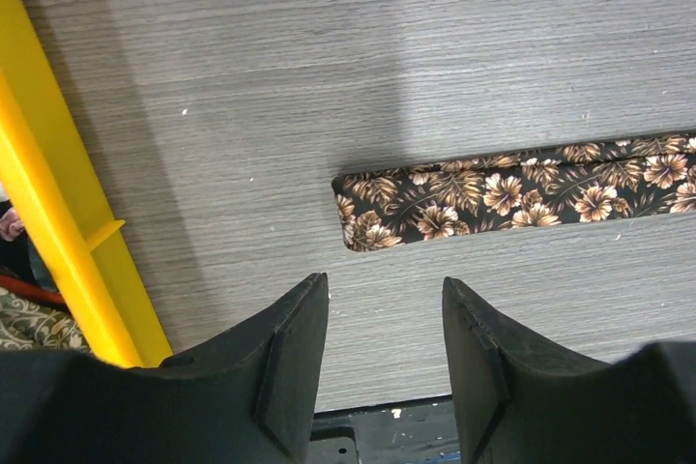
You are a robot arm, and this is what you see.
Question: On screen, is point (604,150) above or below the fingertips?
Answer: above

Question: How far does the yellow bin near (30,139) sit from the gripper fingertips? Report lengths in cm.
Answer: 14.1

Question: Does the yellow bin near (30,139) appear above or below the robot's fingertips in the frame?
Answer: above

